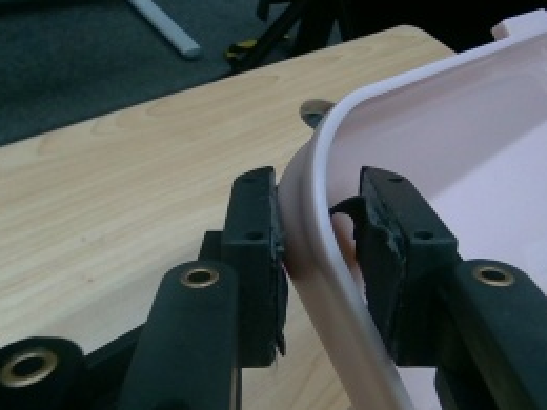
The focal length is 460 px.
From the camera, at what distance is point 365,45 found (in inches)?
20.75

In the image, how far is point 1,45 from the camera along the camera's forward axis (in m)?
1.366

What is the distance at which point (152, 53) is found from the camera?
4.896ft

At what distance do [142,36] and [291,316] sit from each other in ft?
4.811

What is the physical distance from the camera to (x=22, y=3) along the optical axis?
1.514m

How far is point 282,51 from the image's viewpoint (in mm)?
1595

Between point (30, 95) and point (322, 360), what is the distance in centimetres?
127.3

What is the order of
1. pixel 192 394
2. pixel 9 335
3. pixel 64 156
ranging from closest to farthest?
1. pixel 192 394
2. pixel 9 335
3. pixel 64 156

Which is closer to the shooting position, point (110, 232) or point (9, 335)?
point (9, 335)

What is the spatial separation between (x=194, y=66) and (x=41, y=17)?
1.681ft

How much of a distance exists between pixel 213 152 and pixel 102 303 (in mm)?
149

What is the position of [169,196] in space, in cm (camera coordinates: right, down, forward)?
(-7.4, -0.6, 32.7)

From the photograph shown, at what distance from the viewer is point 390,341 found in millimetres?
87

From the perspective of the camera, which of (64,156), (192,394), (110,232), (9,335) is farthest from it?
(64,156)

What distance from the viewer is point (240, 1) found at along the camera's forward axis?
1841mm

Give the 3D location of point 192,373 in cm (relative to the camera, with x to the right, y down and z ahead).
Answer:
(-1.0, 2.0, 5.5)

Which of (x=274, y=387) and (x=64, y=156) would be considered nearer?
(x=274, y=387)

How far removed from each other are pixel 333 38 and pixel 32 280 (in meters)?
1.488

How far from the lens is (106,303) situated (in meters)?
0.267

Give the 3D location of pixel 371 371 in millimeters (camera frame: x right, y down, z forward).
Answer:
(20, 35, 94)

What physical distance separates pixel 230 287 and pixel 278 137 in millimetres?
327

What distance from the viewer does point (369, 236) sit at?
9.9cm

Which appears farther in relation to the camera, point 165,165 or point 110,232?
point 165,165
